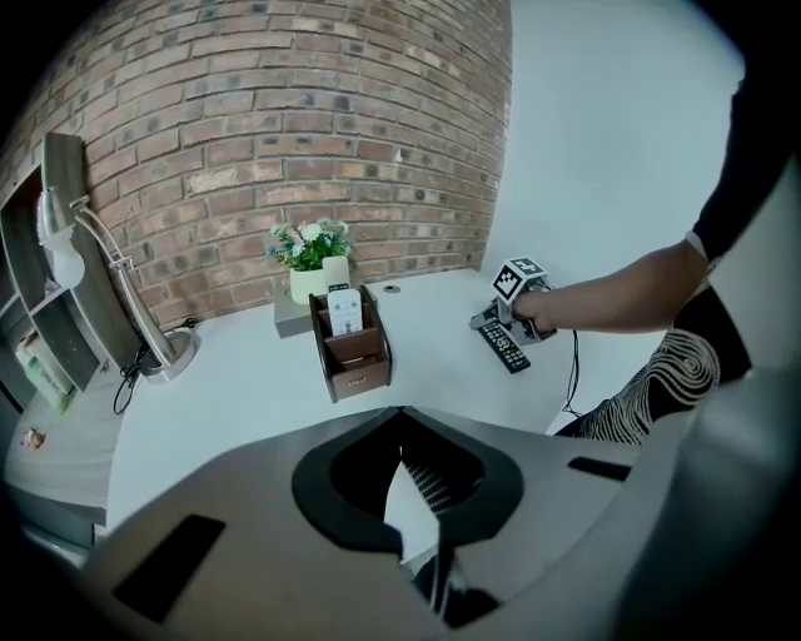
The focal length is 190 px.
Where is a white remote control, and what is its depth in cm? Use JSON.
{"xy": [346, 301], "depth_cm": 27.5}
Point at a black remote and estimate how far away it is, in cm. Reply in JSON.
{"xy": [493, 332], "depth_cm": 42.6}
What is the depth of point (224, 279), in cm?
38.6
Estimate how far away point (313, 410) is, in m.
0.26
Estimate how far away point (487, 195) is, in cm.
69.4
